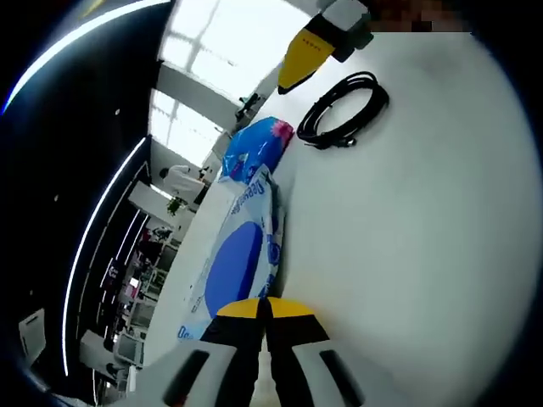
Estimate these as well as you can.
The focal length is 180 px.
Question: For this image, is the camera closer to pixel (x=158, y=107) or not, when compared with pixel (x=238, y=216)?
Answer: no

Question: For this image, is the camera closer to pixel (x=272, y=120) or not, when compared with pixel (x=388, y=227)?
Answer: no

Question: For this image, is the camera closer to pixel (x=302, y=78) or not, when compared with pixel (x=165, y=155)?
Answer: yes

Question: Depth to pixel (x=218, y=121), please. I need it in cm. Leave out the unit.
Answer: 265.5

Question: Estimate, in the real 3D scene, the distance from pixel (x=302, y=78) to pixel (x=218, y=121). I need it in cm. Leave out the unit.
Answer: 308.2

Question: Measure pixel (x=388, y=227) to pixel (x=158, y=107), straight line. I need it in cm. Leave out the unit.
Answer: 398.3

